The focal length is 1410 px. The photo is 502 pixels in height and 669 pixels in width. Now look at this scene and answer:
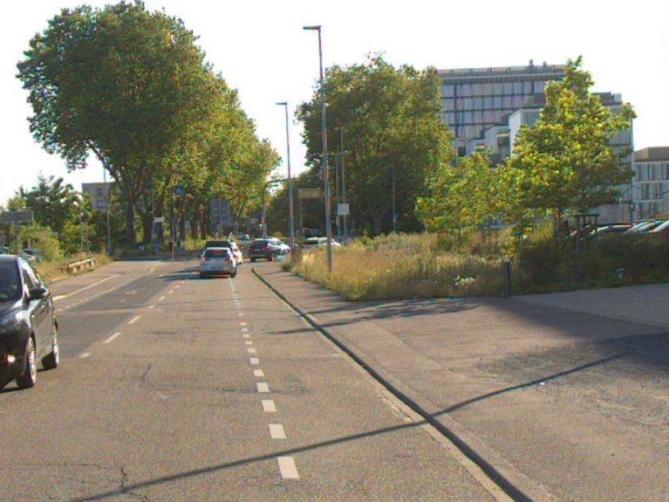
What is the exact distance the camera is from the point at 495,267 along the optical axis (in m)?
39.8

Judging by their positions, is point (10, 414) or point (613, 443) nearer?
point (613, 443)

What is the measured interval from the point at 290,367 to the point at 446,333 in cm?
518

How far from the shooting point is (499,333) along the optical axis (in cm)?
2118

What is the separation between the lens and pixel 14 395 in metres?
14.4

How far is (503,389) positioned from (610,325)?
7.72 m

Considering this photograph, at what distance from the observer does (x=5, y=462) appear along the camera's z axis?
9.89m

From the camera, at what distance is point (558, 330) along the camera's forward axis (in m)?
21.1

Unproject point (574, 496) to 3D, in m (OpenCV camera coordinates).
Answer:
(1.48, 1.45, 8.82)

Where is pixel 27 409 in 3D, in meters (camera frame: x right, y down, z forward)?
(-2.87, 1.41, 13.01)

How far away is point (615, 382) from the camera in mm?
14059

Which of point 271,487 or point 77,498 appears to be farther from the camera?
point 271,487

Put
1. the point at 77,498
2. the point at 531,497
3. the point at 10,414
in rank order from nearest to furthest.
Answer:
the point at 77,498 → the point at 531,497 → the point at 10,414

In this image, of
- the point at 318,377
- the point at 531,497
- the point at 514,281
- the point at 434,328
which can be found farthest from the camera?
the point at 514,281

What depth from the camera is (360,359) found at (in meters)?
18.6

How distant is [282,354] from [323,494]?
35.4ft

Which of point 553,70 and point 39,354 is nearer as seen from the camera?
point 39,354

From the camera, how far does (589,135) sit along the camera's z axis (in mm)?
47884

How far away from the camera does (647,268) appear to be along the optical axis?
37314 millimetres

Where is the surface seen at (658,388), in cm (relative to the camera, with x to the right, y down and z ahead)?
(303, 123, 1340)

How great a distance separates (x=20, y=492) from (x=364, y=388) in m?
6.78

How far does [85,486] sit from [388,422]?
152 inches

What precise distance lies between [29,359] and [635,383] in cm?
722
